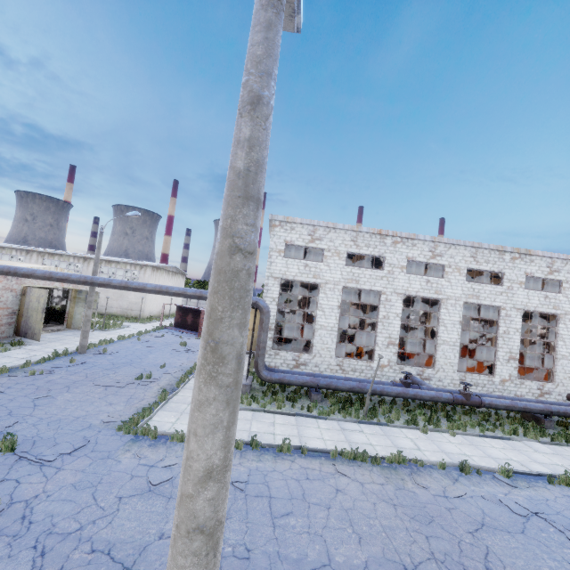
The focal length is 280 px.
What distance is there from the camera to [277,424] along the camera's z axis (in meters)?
12.4

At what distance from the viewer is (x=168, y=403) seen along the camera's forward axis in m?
13.2

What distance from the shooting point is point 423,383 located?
18344mm

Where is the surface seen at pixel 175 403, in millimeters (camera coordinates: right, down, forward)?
(-5096, 5508, 13203)

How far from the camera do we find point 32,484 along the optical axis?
7.20 meters

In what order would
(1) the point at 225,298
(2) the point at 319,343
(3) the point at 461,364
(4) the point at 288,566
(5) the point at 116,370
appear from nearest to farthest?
(1) the point at 225,298
(4) the point at 288,566
(5) the point at 116,370
(2) the point at 319,343
(3) the point at 461,364

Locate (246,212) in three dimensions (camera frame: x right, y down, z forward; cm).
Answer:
(-31, -57, 225)

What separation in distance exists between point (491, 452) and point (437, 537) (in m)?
7.26

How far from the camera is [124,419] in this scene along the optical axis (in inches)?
439

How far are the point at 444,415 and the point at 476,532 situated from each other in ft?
30.6

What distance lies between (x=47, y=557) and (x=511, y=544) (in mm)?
10455

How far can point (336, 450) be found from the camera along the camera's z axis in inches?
406

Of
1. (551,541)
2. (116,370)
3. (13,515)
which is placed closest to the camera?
(13,515)

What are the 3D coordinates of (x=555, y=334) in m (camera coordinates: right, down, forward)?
(20.14, 3.68, 21.23)

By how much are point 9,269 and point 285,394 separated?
16.6 metres

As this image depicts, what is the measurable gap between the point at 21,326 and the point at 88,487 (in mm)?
20826

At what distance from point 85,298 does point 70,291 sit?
5.35 ft

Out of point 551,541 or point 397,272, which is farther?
point 397,272

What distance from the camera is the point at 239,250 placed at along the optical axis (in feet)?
7.30

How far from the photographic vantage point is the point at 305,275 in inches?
807

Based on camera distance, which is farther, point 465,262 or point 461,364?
point 461,364

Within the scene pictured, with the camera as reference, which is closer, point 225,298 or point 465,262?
point 225,298

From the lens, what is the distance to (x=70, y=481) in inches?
293
